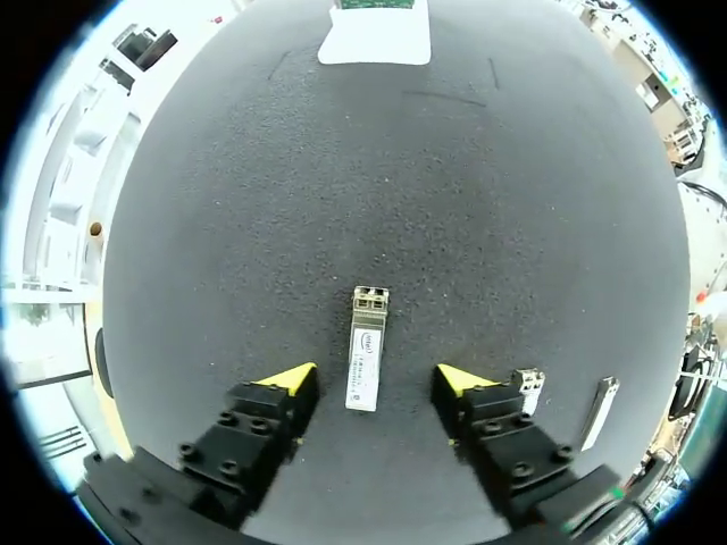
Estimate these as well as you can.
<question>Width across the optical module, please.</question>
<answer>0.014 metres</answer>
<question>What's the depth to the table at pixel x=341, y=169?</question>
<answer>0.112 metres</answer>
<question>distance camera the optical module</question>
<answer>0.099 metres</answer>
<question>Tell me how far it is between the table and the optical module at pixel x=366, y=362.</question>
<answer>0.094 metres</answer>
